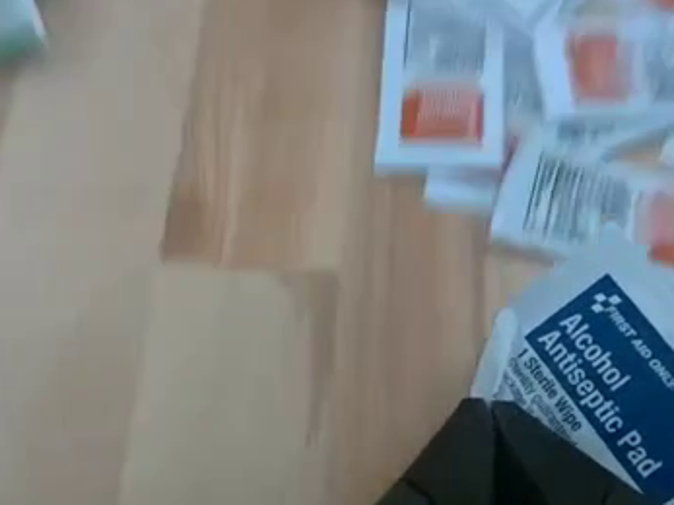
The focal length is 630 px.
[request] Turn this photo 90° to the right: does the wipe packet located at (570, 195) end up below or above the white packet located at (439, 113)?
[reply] below
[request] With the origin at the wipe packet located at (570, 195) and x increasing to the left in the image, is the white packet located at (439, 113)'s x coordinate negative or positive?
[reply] positive
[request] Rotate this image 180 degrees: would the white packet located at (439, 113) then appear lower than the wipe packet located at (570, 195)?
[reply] yes
